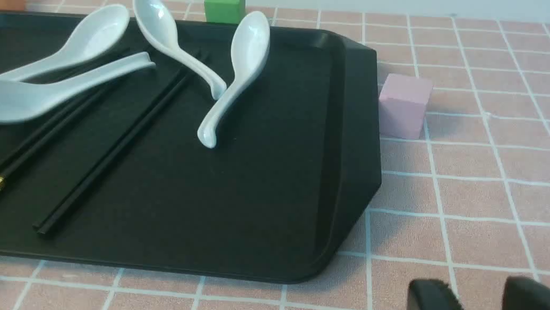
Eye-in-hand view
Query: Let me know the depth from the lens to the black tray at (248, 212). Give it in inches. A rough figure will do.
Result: 13 in
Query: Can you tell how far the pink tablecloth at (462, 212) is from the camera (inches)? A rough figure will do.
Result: 13 in
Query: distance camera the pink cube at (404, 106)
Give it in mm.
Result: 368 mm
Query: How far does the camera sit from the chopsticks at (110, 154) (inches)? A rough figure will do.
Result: 14 in
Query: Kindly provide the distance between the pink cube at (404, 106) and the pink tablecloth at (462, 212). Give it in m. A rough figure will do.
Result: 0.09 m
